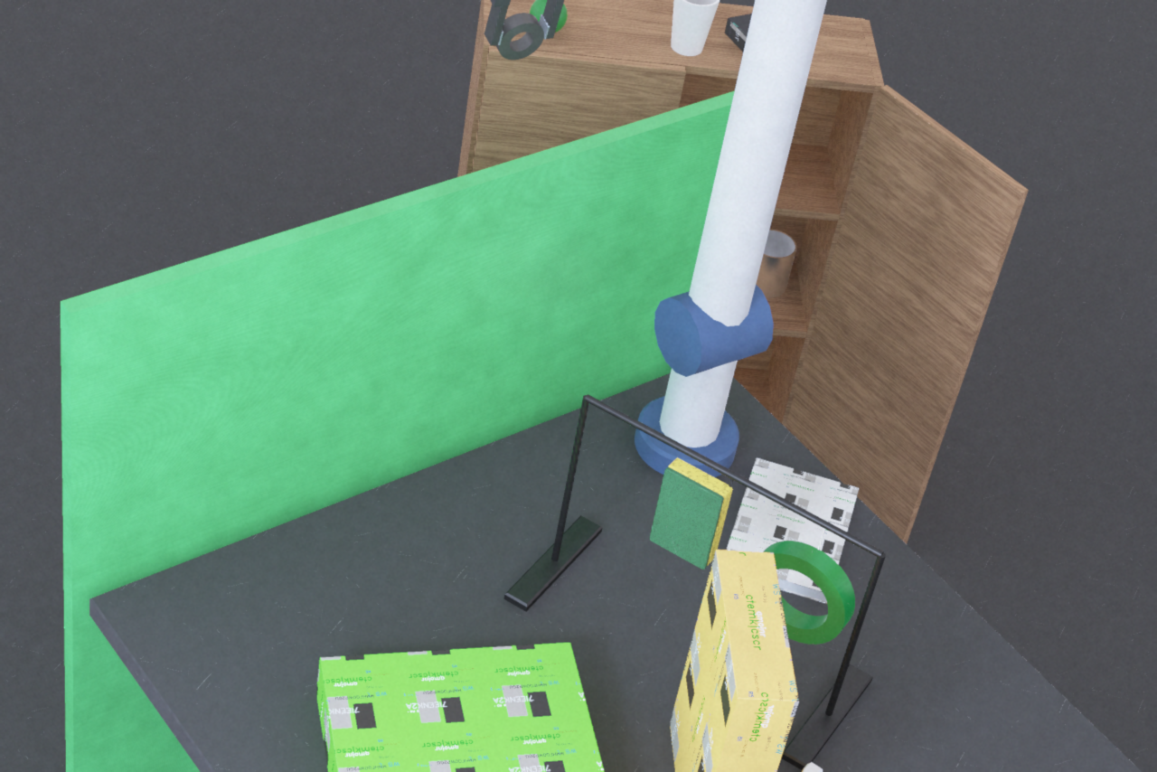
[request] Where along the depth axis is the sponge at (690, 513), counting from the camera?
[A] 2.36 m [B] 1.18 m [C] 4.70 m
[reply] A
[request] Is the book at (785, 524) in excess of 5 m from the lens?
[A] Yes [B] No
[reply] B
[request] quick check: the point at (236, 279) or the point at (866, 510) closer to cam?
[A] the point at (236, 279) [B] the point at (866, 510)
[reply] A
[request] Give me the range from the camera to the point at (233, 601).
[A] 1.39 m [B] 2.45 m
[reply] B
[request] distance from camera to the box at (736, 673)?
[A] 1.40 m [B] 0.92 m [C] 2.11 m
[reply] C
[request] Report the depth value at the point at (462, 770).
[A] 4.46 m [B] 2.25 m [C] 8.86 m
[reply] B
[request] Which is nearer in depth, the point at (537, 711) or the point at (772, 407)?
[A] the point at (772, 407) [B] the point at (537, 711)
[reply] B
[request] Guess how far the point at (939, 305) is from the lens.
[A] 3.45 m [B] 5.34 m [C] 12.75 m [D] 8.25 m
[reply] A
